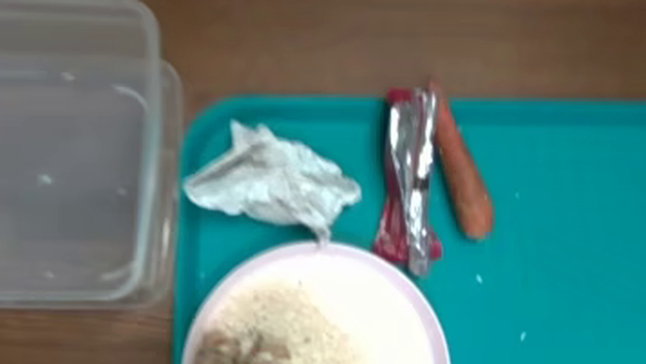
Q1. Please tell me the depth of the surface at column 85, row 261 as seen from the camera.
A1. roughly 16.6 in

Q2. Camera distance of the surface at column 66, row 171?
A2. roughly 17.2 in

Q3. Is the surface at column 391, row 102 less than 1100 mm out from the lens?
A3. yes

